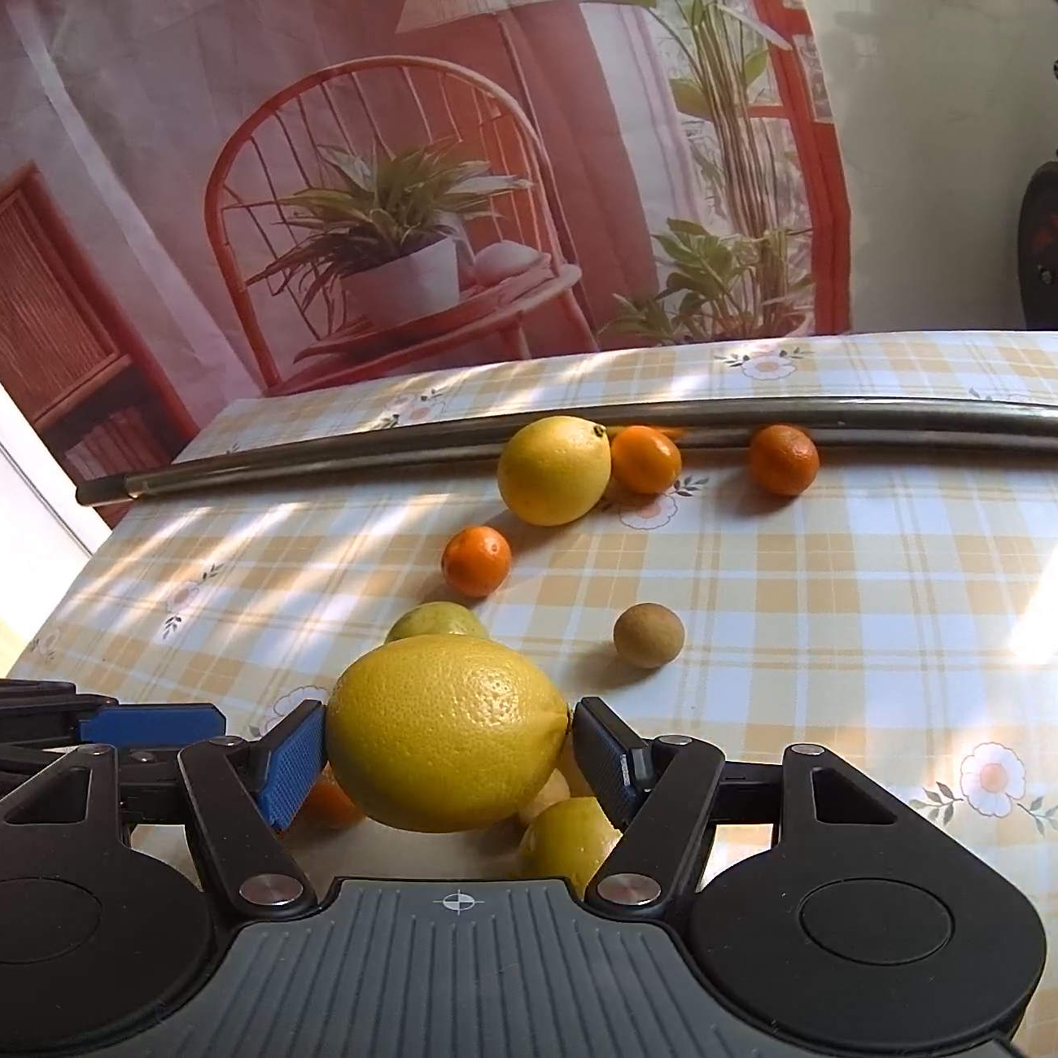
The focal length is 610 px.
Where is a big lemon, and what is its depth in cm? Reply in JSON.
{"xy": [445, 732], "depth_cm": 11.8}
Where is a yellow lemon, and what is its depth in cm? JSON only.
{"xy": [571, 835], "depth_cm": 16.2}
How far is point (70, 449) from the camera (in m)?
0.68
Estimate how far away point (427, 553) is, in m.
0.35
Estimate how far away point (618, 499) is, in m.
0.32
